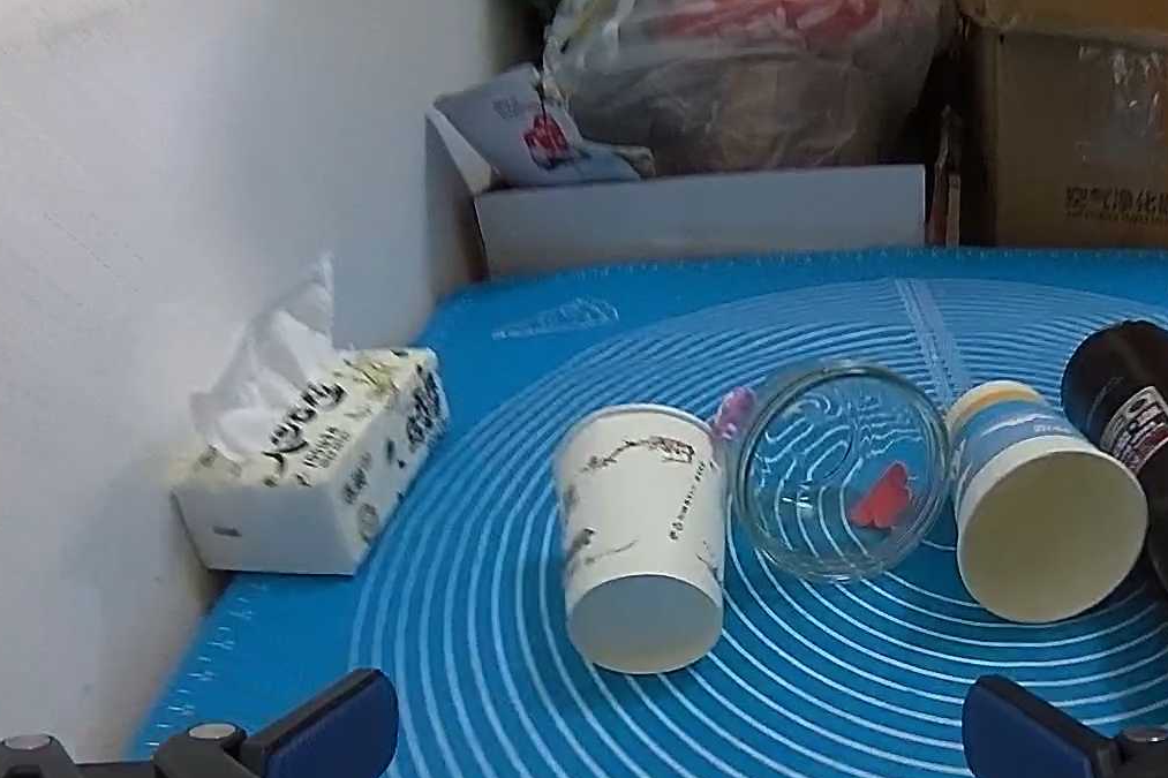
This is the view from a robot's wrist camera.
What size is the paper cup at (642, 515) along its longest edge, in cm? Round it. 10
